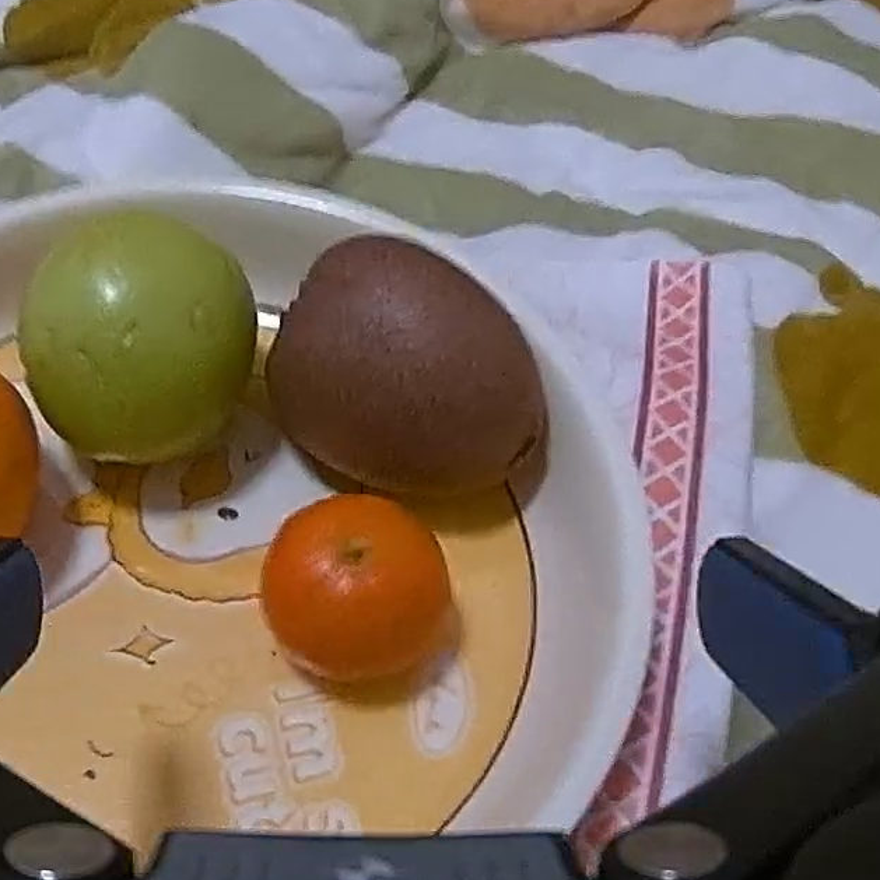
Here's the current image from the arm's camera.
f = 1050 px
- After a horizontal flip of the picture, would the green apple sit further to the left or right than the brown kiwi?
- right
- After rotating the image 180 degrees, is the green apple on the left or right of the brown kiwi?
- right
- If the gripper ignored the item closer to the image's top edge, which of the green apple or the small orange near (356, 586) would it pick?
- the small orange
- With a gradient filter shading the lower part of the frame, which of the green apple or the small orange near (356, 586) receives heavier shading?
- the small orange
